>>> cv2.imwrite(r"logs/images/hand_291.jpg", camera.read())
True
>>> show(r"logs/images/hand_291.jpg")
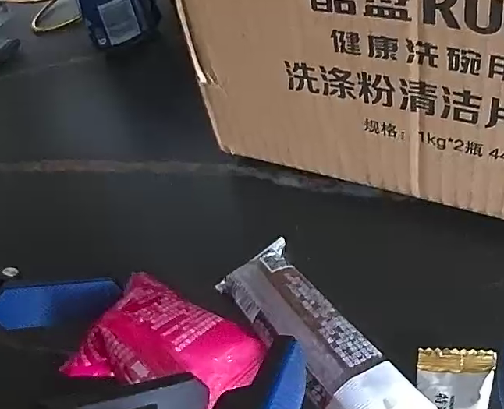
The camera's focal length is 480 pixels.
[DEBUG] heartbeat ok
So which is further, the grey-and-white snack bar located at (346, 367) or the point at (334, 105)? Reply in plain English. For the grey-and-white snack bar located at (346, 367) versus the point at (334, 105), the deeper object is the point at (334, 105).
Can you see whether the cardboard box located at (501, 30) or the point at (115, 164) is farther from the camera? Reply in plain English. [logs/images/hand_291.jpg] Of the cardboard box located at (501, 30) and the point at (115, 164), the more distant from the viewpoint is the point at (115, 164).
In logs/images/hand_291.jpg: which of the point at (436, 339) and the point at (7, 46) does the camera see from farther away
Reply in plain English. Between the point at (436, 339) and the point at (7, 46), the more distant from the lens is the point at (7, 46).
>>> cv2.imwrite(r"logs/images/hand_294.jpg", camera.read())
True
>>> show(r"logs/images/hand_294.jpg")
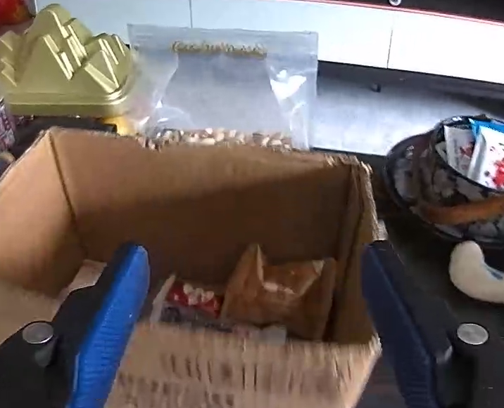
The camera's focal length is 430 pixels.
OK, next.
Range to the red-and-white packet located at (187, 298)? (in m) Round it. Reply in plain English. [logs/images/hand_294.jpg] Along the camera's viewing axis, the red-and-white packet located at (187, 298) is 0.34 m out.
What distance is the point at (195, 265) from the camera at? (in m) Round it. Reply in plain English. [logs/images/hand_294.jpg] The camera sees the point at (195, 265) at a depth of 0.36 m.
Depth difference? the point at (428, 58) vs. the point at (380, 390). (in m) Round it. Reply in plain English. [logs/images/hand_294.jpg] Depth-wise, the point at (428, 58) exceeds the point at (380, 390) by 0.91 m.
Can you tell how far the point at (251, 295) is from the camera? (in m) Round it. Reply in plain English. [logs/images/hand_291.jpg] Seen from the camera, the point at (251, 295) lies at a depth of 0.17 m.
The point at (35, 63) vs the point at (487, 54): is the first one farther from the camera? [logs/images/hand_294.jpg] No
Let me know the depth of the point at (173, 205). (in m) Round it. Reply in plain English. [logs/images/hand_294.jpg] Measured from the camera, the point at (173, 205) is 0.32 m away.
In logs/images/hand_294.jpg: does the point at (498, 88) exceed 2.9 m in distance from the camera No
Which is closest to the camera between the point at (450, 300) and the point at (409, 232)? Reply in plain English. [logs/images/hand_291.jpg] In the depth comparison of the point at (450, 300) and the point at (409, 232), the closer one is the point at (450, 300).
